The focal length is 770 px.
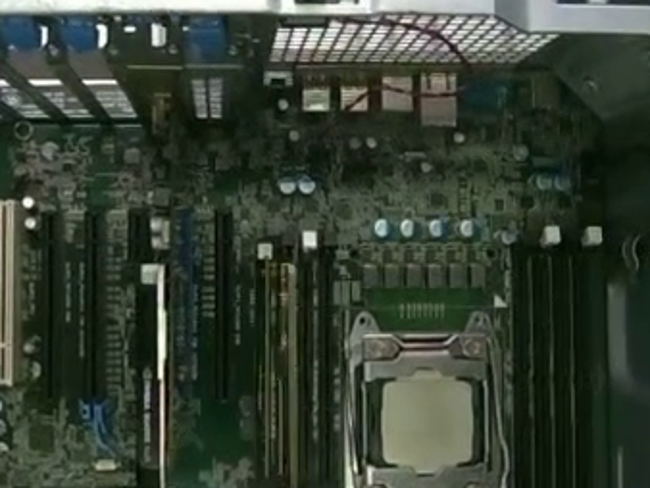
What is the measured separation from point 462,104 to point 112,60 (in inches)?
7.36

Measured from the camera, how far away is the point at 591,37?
254 millimetres

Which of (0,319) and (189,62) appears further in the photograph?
(0,319)

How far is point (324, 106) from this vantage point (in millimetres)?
358

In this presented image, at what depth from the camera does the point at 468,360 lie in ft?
1.230

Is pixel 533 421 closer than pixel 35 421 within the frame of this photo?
No

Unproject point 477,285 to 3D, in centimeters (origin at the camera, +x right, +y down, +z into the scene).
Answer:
(7.2, 2.0, 37.7)

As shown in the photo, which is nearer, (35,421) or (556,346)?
(35,421)

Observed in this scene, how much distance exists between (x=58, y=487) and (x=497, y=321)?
0.737 feet

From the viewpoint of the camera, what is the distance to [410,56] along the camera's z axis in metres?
0.331

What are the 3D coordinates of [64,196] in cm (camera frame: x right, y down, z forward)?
(-12.5, -2.3, 35.5)

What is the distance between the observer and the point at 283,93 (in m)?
0.365

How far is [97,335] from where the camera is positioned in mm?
353

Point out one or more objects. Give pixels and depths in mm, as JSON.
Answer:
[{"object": "processor socket", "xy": [422, 423], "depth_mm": 368}]

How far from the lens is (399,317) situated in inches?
14.75

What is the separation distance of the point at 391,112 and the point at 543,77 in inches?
2.85

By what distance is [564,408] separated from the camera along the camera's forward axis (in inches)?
15.09

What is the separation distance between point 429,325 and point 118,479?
6.52 inches
